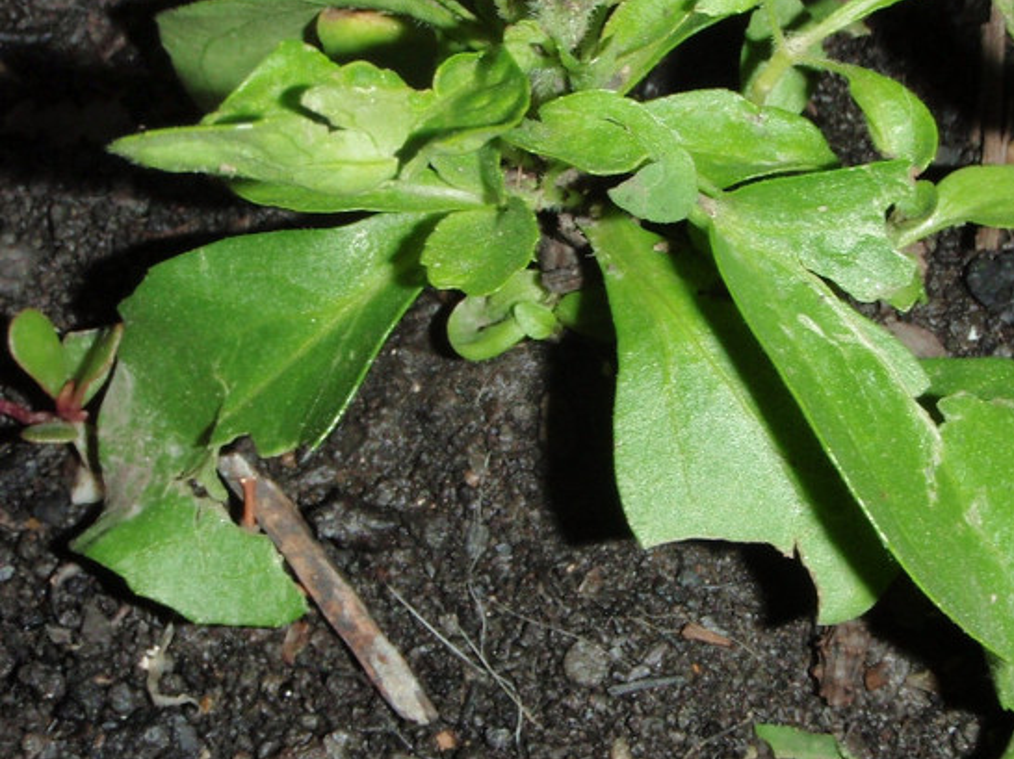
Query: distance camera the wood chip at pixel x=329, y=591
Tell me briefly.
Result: Maybe 0.211 metres.
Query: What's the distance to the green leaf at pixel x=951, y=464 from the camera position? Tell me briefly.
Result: Depth: 0.185 metres.
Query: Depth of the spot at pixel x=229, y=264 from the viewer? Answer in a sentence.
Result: The spot at pixel x=229, y=264 sits about 0.199 metres away.
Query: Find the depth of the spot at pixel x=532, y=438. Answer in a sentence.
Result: The spot at pixel x=532, y=438 sits about 0.218 metres away.
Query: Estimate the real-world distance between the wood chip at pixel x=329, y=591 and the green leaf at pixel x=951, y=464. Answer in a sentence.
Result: That's roughly 0.065 metres.
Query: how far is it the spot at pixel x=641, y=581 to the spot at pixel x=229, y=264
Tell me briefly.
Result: About 0.052 metres, straight-line.
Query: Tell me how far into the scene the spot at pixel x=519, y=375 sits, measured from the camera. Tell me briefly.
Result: Approximately 0.220 metres.
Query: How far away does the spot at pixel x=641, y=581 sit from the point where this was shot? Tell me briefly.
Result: Looks like 0.213 metres.
